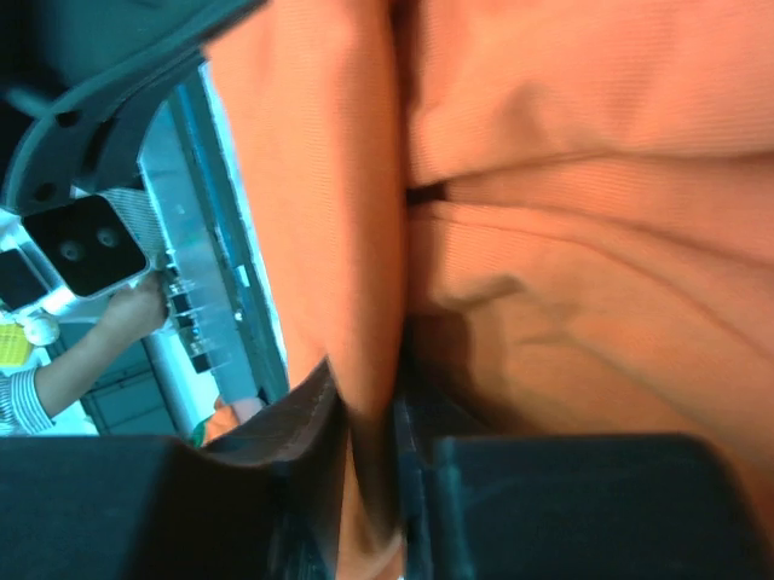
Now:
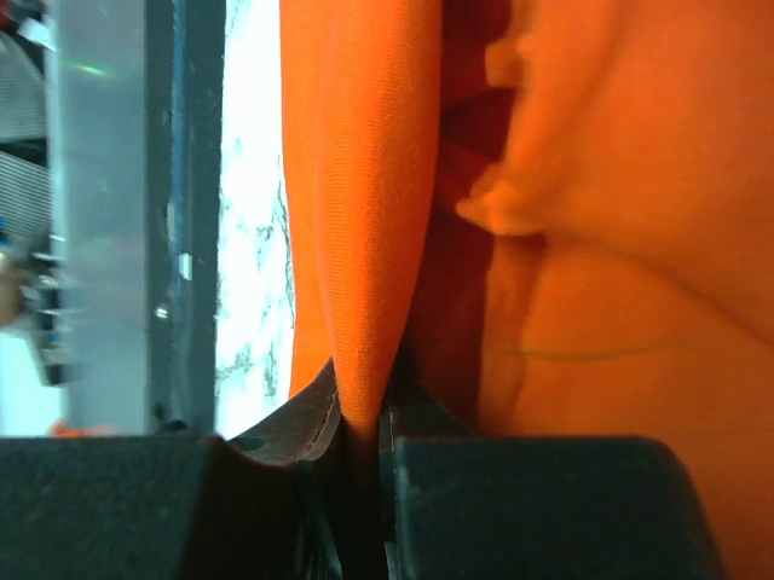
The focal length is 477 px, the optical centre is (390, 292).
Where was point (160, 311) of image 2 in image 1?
[237, 314]
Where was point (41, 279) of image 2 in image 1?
[171, 289]
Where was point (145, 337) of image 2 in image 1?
[239, 335]
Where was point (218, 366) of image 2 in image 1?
[282, 358]
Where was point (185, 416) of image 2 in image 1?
[278, 397]
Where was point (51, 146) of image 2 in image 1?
[145, 174]
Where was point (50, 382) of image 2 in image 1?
[200, 370]
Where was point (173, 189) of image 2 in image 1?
[216, 213]
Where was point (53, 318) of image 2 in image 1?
[190, 317]
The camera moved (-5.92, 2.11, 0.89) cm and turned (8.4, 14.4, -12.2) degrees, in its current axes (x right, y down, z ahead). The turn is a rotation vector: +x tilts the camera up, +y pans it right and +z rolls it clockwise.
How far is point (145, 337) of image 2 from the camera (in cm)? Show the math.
Same point in image 1: (239, 335)
Lens distortion: small
With the camera's turn undone = (239, 335) rotated by (-8.4, -14.4, 12.2) degrees = (73, 365)
Disparity in x = 73 - 145 = -72 px
Pixels from centre = 73 - 390 = -317 px
Depth = (focal length × move right - pixels from centre × move ahead) / disparity = (477 × (-5.92) - (-317) × 0.89) / (-72) = (-2823.84 - (-282.13)) / (-72) = -2541.71 / (-72) = 35.3 cm
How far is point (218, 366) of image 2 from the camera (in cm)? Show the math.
Same point in image 1: (282, 358)
Lens distortion: small
With the camera's turn undone = (282, 358) rotated by (-8.4, -14.4, 12.2) degrees = (119, 400)
Disparity in x = 119 - 218 = -99 px
Pixels from centre = 119 - 390 = -271 px
Depth = (focal length × move right - pixels from centre × move ahead) / disparity = (477 × (-5.92) - (-271) × 0.89) / (-99) = (-2823.84 - (-241.19)) / (-99) = -2582.65 / (-99) = 26.1 cm
